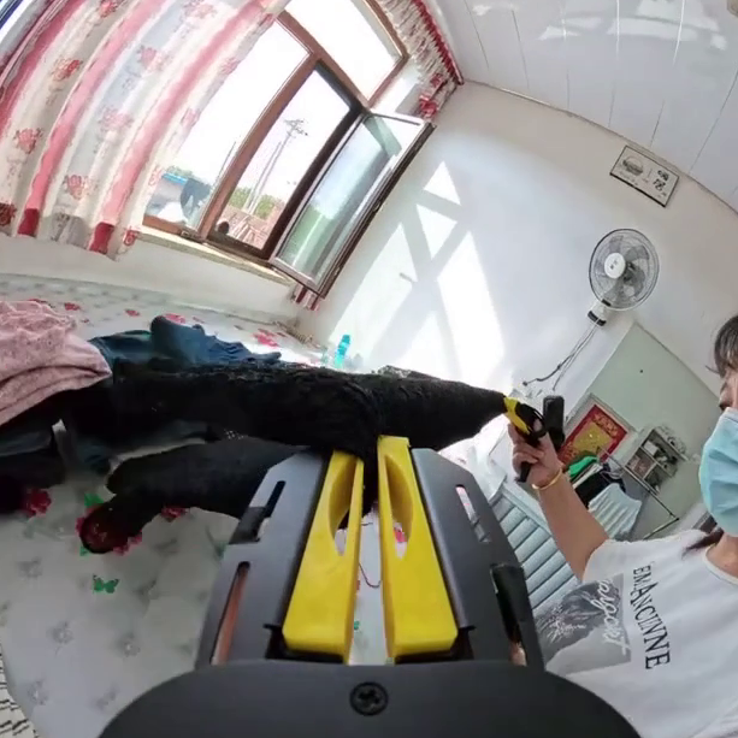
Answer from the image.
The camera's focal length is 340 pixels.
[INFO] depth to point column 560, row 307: 200.8 centimeters
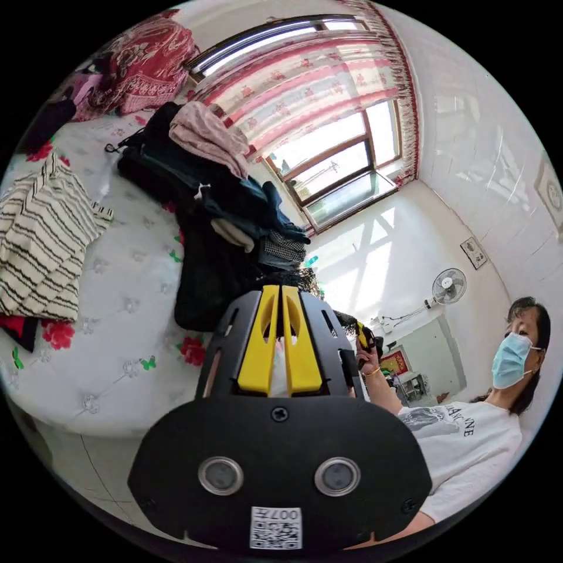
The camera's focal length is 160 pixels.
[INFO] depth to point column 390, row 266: 203.0 centimeters
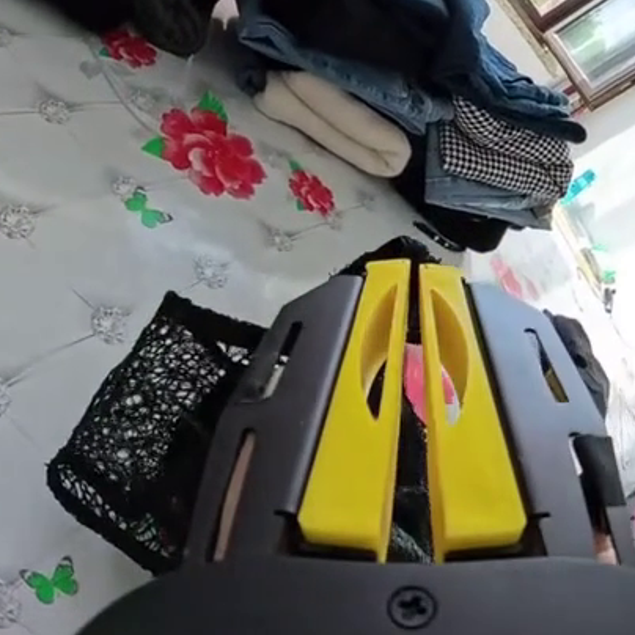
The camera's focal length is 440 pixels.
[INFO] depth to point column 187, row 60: 56.8 centimeters
